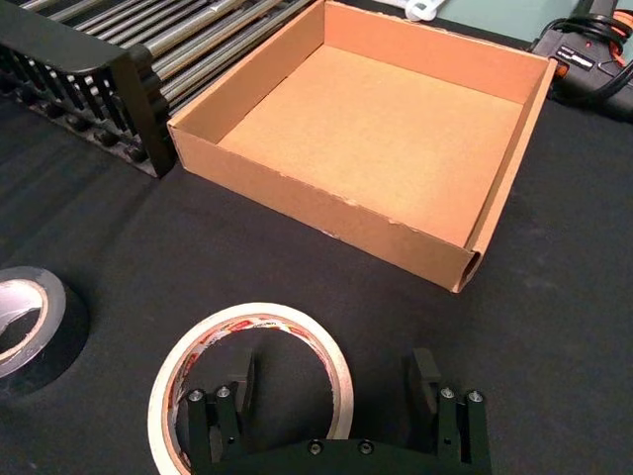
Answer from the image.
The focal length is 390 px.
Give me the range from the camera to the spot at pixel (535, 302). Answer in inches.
8.3 in
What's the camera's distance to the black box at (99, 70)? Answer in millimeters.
195 mm
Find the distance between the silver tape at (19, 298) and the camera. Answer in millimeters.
198 mm
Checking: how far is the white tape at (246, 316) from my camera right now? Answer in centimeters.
20.1 cm
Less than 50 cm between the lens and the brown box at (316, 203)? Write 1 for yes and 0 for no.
1
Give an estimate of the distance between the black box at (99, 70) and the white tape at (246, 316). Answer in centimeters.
14.5 cm
